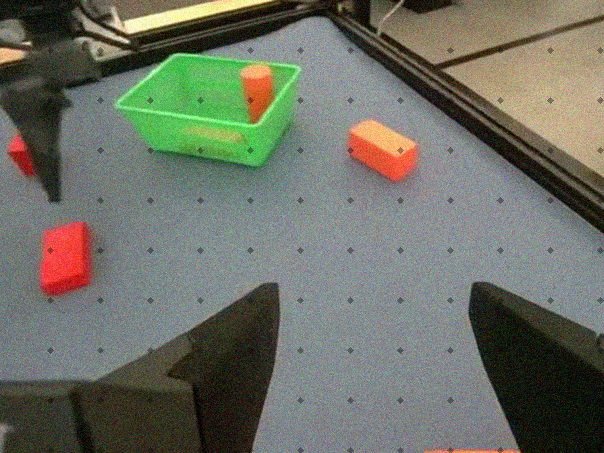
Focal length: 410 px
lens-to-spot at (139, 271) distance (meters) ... 0.32
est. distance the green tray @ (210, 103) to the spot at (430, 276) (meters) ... 0.32
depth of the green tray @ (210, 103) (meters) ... 0.47
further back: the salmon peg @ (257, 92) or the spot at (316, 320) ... salmon peg @ (257, 92)
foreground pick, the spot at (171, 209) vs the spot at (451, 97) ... spot at (171, 209)
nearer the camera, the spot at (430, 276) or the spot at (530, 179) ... spot at (430, 276)
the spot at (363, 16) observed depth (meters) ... 0.64
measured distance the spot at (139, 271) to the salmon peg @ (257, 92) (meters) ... 0.20
